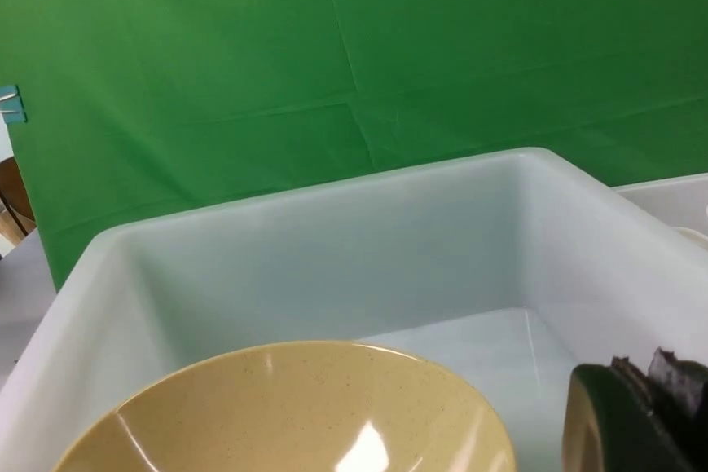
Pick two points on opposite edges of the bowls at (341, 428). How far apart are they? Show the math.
Actual size ≈ 21.6 cm
Edge pixels: (90, 428), (504, 428)
Apparent size = 504 − 90 = 414 px
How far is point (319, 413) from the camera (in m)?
0.436
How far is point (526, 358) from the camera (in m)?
0.613
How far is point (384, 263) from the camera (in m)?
0.681
